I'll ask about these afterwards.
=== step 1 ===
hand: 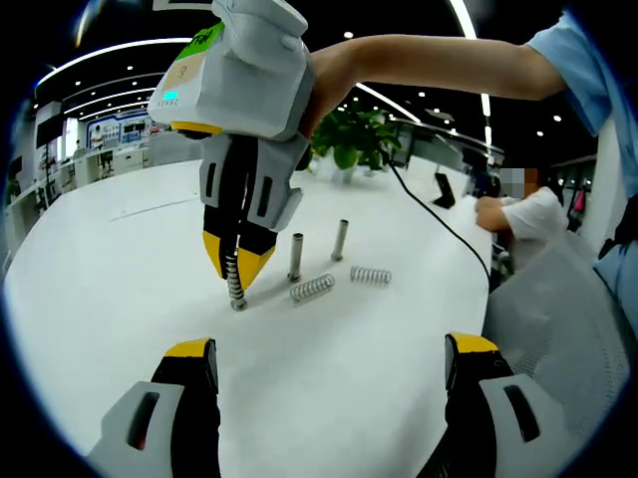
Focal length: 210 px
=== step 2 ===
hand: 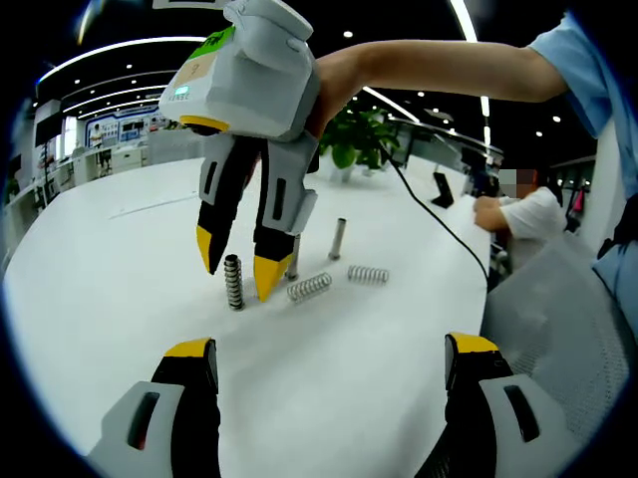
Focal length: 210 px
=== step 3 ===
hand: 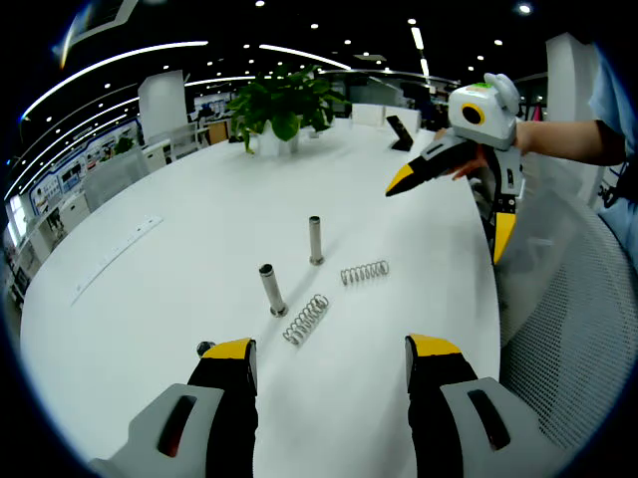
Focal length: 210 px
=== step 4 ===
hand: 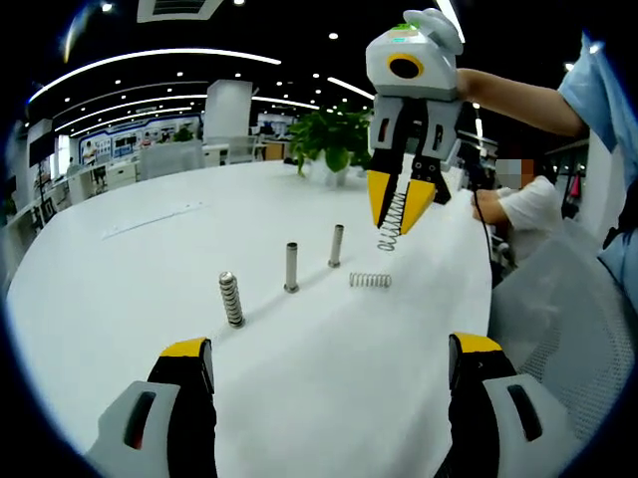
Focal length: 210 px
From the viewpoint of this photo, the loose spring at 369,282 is 26.8 centimeters away.
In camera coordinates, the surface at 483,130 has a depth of 380.8 centimeters.
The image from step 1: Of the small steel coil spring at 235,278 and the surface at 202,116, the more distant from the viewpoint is the small steel coil spring at 235,278.
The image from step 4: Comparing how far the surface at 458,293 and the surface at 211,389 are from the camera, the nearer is the surface at 211,389.
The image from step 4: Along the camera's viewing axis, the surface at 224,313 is 19.2 centimeters out.
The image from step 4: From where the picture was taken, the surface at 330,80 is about 438.1 centimeters away.
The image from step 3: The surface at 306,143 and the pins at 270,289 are 72.8 centimeters apart.
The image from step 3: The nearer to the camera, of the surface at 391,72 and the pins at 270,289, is the pins at 270,289.
